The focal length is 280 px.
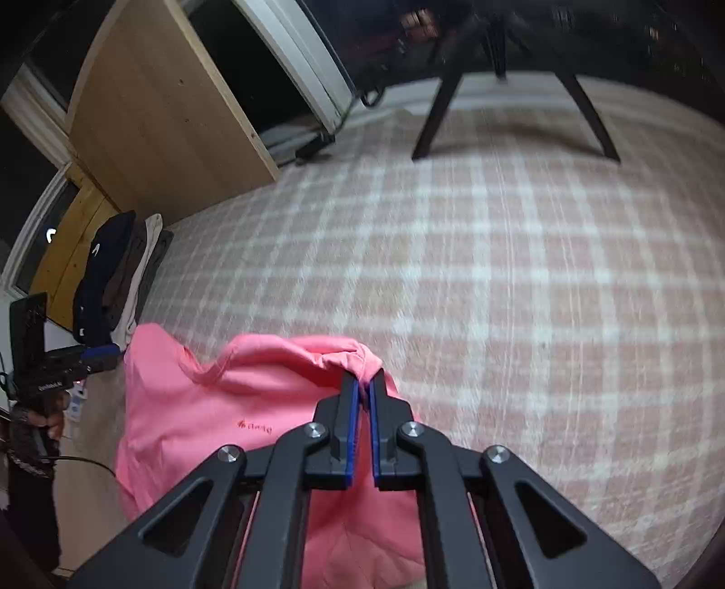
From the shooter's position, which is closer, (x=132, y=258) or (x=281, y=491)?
(x=281, y=491)

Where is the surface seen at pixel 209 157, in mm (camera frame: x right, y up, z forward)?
(-219, 209, 318)

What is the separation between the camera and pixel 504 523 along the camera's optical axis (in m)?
0.04

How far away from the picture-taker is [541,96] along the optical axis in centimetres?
20.5

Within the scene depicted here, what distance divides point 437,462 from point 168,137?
1.590ft

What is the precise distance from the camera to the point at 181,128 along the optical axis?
0.28 meters

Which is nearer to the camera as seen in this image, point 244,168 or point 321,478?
point 321,478

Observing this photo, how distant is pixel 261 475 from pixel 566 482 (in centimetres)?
18.2

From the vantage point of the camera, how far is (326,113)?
310 mm

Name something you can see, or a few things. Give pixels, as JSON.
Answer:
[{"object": "checked bed", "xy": [499, 272]}]

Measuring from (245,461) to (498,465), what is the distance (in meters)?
0.07

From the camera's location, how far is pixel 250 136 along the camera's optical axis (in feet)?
0.93

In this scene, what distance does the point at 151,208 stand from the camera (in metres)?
0.46

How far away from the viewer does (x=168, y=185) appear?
1.260 feet

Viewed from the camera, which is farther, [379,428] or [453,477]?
[379,428]

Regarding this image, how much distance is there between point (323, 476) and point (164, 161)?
1.662ft

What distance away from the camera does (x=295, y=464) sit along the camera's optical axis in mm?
61

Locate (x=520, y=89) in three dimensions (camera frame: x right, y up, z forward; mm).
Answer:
(192, 259, 220)
